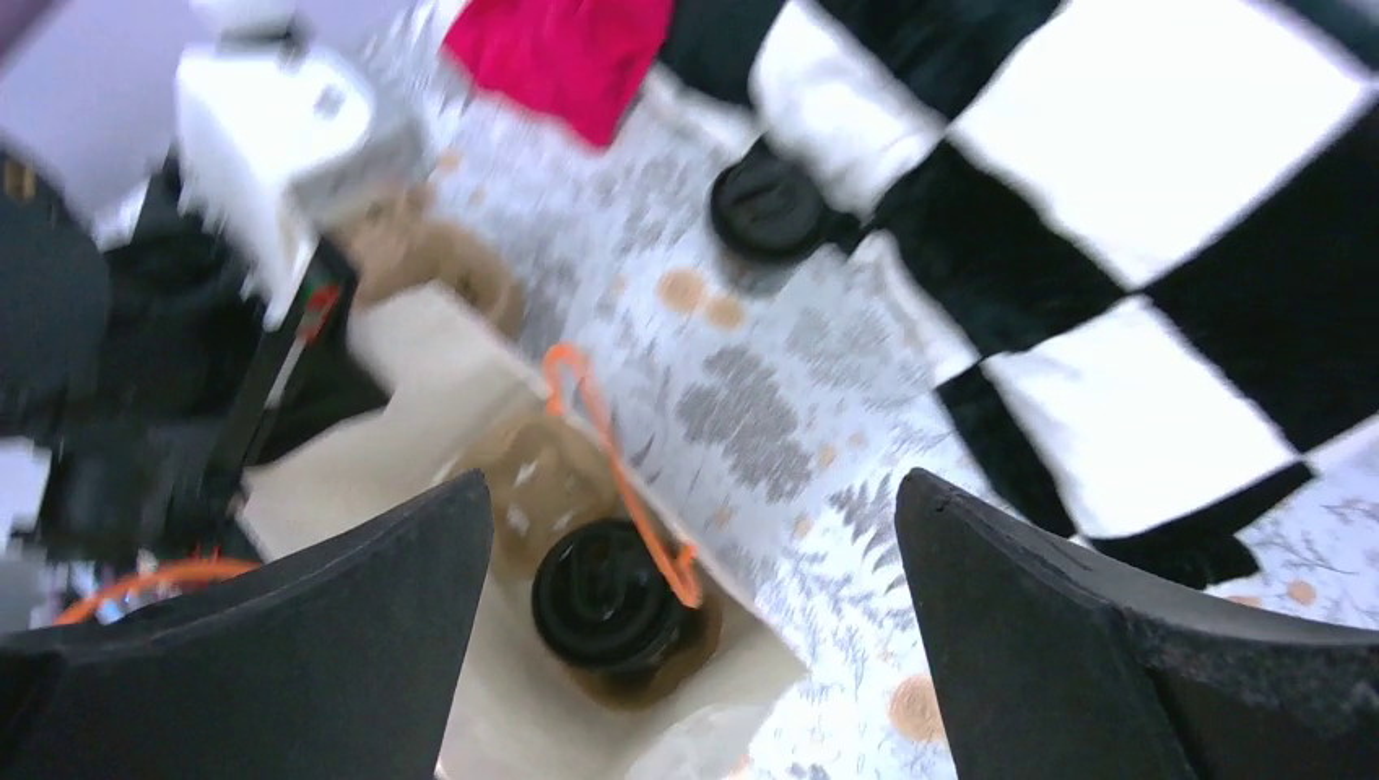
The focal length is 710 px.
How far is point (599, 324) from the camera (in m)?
0.574
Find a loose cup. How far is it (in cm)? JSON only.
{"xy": [773, 203], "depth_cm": 49.3}
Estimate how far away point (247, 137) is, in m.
0.175
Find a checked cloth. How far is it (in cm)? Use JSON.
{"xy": [1139, 212], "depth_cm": 39.4}
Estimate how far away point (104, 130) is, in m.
0.577
